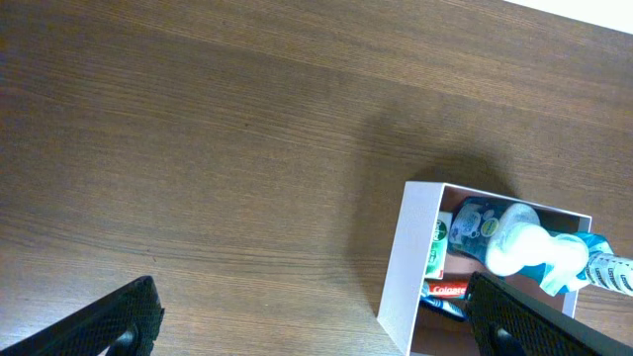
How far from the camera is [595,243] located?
1.040 feet

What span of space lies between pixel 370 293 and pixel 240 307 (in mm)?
167

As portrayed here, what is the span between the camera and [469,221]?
1.294 feet

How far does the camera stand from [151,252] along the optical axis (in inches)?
15.04

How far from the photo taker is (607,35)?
0.475m

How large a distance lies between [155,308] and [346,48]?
1.285 ft

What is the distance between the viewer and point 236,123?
0.396 metres

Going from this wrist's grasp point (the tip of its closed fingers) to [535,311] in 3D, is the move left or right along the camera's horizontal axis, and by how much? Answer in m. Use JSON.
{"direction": "right", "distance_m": 0.048}

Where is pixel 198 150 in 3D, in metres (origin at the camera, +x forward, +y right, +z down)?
(0.390, -0.146, -0.034)

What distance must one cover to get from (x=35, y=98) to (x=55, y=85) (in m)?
0.026

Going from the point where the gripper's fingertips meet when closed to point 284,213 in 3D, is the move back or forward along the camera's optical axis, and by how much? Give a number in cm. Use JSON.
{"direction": "forward", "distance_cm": 31.0}

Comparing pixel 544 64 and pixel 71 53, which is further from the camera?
pixel 544 64

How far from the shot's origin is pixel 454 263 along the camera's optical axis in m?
0.439

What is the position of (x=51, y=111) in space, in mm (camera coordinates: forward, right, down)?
(365, -306, -78)

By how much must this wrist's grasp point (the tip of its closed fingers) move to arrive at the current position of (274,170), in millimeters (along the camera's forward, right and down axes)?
(308, -54, -44)

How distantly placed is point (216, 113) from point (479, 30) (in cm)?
37.6

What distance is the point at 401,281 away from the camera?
38.1cm

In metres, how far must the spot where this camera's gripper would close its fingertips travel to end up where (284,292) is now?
0.333

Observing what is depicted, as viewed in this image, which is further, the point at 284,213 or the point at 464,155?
the point at 464,155

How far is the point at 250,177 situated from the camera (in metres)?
0.399

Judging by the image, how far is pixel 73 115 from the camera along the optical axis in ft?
1.209

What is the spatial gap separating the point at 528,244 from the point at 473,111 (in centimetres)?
20.7

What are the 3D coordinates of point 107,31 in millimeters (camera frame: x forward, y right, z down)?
(373, -248, -174)

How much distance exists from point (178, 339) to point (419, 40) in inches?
19.42
